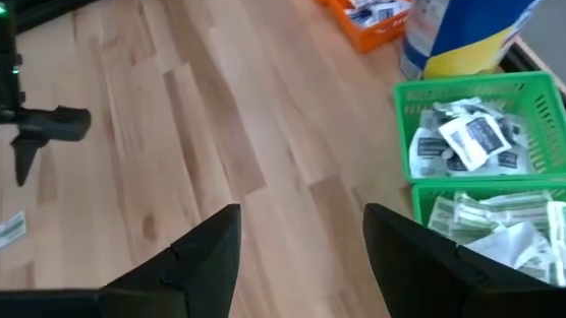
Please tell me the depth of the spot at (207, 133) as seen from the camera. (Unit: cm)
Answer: 43.4 cm
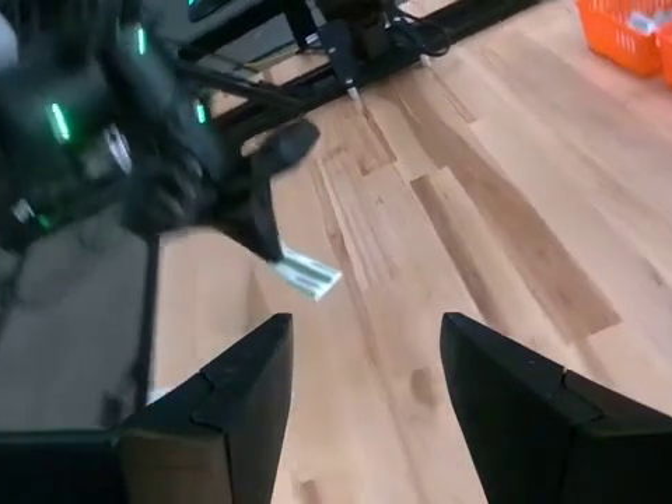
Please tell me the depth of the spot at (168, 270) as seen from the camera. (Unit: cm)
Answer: 54.3 cm
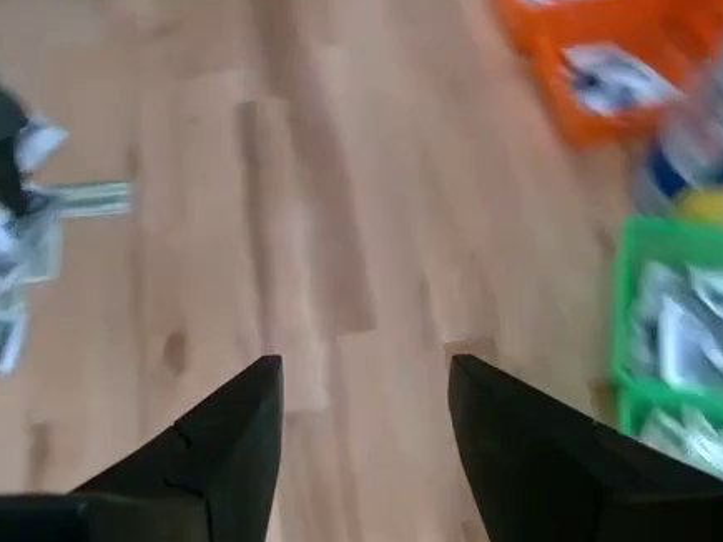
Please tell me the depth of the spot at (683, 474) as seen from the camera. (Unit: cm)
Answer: 6.3 cm
